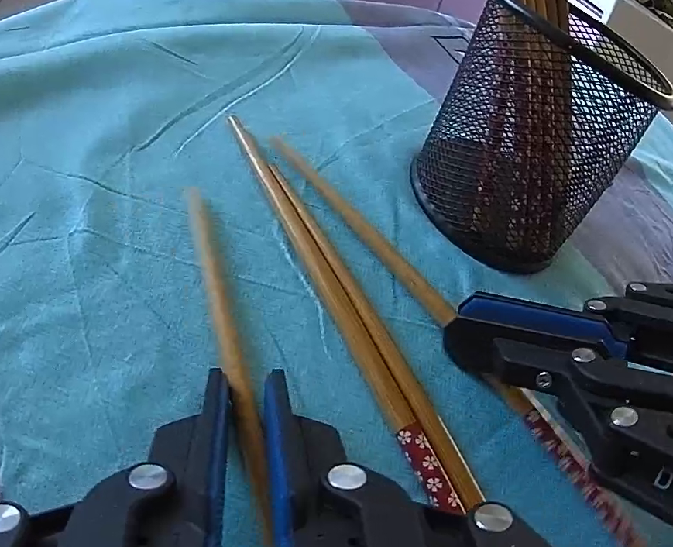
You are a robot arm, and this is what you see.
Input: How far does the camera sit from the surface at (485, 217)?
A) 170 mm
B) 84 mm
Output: A
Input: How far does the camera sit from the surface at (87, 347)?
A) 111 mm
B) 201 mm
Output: A
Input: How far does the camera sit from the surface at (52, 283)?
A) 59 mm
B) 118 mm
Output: B
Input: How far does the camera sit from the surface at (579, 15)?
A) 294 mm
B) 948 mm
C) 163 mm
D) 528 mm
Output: C
